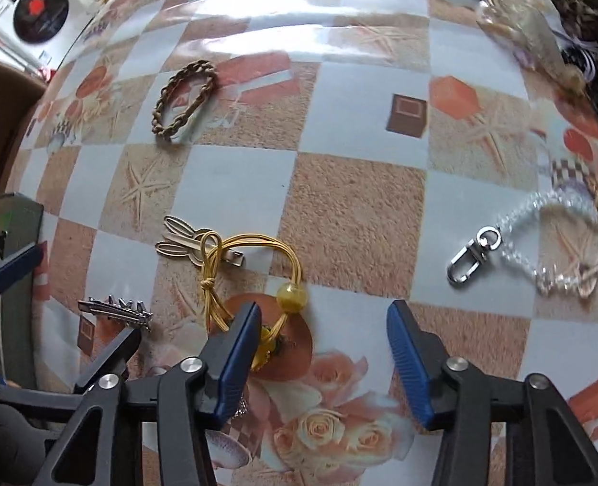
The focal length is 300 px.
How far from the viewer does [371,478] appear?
108 mm

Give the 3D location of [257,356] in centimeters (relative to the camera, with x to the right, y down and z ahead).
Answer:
(-1.9, 5.1, 12.5)

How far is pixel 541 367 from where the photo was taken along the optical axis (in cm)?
10.0

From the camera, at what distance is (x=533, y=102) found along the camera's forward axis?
12.1 cm

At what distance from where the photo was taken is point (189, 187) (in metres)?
0.156

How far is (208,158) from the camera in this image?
0.514 feet

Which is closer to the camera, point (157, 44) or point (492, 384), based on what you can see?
point (492, 384)

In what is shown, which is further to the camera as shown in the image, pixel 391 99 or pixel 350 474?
pixel 391 99

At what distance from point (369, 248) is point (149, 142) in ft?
0.507

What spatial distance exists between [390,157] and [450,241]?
5.0 cm

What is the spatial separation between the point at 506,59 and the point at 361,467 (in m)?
0.255

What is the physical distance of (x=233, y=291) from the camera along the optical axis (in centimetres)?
14.0

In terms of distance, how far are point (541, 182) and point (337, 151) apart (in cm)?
11.3

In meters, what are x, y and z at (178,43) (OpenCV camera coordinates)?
(-0.104, -0.162, 0.188)

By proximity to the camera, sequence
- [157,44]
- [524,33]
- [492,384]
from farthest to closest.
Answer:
[157,44] → [524,33] → [492,384]

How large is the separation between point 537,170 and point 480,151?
0.121ft

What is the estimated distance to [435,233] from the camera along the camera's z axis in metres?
0.124

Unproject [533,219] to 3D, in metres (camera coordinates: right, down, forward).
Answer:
(0.117, -0.011, 0.113)

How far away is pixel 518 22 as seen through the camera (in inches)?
4.65

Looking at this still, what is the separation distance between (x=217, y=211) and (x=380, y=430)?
135 mm

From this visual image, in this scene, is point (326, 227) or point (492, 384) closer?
point (492, 384)

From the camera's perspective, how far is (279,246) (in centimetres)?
13.6

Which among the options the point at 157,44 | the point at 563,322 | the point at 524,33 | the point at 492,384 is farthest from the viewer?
the point at 157,44
